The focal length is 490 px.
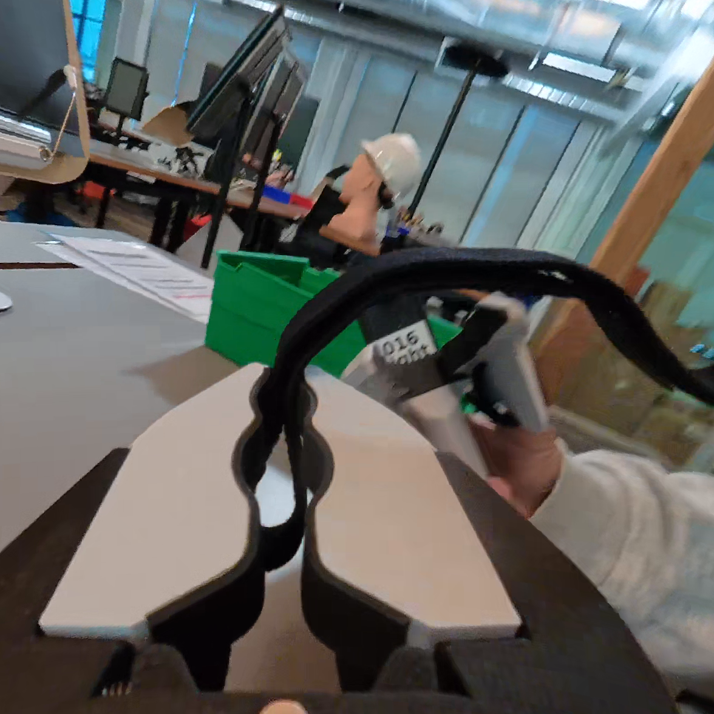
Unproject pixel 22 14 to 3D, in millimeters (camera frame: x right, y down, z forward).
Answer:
(-258, -260, 369)

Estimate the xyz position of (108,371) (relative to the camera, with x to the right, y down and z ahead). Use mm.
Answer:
(-209, 14, 383)

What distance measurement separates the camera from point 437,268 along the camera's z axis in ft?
0.369

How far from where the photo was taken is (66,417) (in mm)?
303

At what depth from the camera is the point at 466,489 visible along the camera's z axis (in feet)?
0.284

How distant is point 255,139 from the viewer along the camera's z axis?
1509mm

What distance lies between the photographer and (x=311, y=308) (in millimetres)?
116

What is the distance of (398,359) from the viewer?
337 millimetres

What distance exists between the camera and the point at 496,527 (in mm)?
79

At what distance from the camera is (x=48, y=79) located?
0.389 meters

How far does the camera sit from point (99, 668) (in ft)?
0.171

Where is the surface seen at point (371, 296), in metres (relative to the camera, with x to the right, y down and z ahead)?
(0.002, -0.013, 0.113)
